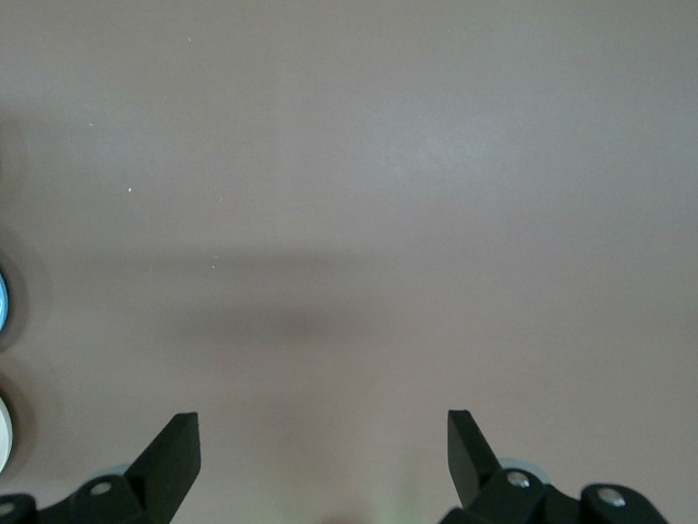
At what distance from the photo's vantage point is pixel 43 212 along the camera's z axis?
60.8 centimetres

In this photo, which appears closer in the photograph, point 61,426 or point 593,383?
point 593,383

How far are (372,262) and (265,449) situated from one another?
0.341 metres

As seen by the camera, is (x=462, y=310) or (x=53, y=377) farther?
(x=53, y=377)

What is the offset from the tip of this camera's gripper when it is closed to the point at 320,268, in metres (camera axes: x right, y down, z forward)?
(-0.035, -0.054, 0.442)

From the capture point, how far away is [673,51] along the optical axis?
537mm

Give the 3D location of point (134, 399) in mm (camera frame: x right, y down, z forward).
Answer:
(-339, 211, 654)

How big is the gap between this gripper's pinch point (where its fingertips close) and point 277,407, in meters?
0.519

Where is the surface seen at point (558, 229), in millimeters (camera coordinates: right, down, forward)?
(287, -47, 582)

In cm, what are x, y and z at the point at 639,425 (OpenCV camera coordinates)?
(43.2, 24.2, 62.7)

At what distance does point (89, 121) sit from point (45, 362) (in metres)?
0.375

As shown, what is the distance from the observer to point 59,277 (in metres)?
0.624

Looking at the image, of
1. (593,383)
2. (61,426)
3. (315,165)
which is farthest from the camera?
(61,426)

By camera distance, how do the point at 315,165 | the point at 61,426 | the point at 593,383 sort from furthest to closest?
the point at 61,426
the point at 593,383
the point at 315,165

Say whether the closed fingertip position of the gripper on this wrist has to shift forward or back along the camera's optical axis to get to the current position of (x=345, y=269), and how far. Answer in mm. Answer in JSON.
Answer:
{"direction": "forward", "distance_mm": 441}

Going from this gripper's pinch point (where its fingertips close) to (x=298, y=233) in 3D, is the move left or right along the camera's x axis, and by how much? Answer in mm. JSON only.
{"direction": "left", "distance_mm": 65}

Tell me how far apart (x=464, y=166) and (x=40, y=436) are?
77.6cm

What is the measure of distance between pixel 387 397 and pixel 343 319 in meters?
0.140

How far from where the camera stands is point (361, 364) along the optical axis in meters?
0.628

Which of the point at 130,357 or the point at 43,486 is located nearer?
the point at 130,357

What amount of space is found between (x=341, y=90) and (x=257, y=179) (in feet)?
0.545

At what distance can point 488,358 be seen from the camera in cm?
61.9

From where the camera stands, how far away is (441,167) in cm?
57.4

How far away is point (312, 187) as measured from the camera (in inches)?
23.07

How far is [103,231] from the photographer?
60.9 cm

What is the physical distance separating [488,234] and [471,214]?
0.036 m

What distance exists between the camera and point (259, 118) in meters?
0.573
